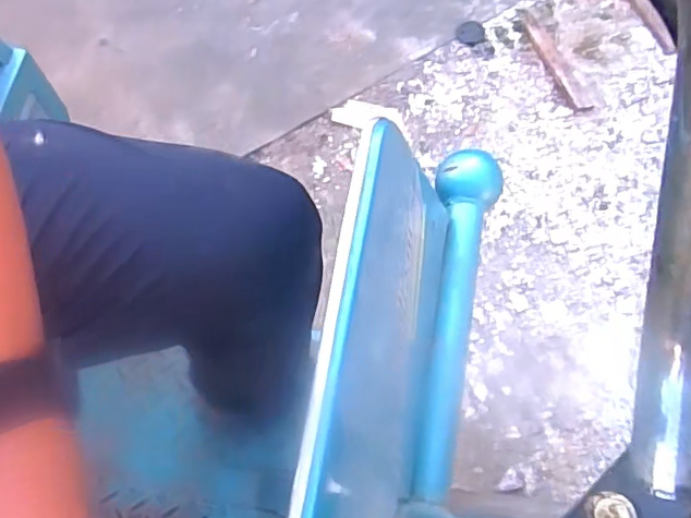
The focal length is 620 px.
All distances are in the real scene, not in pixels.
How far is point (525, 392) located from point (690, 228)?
0.89 m

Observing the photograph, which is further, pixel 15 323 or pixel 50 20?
pixel 50 20

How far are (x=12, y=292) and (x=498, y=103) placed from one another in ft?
3.84

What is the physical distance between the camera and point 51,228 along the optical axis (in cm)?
34.9

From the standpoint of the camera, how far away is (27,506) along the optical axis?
17.7 centimetres

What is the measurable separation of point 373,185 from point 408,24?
3.455 feet

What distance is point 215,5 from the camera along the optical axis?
4.195 ft

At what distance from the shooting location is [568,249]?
115.6cm

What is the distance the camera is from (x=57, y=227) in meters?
0.35

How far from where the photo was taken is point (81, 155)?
37.2 centimetres

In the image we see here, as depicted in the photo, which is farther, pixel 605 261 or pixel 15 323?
pixel 605 261

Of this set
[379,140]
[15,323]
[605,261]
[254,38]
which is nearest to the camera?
[15,323]

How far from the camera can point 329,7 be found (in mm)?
1304

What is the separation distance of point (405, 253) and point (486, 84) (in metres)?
0.96

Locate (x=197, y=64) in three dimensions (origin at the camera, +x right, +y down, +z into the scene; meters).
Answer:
(-0.310, -0.405, 1.296)

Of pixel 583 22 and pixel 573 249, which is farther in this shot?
pixel 583 22

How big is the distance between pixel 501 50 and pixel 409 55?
0.614ft

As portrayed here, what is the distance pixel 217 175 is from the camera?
39.4 cm

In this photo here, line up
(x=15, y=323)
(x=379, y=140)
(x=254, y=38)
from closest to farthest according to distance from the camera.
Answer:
(x=15, y=323)
(x=379, y=140)
(x=254, y=38)

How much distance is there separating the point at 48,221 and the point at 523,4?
121.2cm

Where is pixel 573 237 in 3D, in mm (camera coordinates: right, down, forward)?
(414, -39, 1163)

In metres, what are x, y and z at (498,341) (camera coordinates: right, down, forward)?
(0.262, 0.143, 1.086)

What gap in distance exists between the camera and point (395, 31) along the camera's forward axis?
4.210 feet
